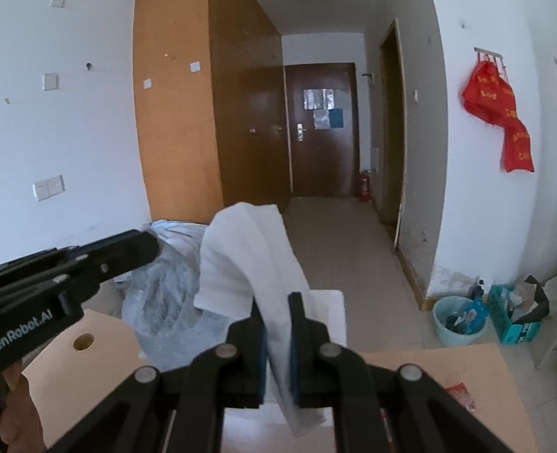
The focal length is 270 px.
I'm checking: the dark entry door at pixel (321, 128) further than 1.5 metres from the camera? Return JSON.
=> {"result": true}
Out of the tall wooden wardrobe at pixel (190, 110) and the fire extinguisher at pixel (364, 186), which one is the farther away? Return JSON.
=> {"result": "fire extinguisher"}
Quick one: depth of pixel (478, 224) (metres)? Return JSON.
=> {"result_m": 1.18}
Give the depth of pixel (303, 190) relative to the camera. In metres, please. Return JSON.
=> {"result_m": 3.96}
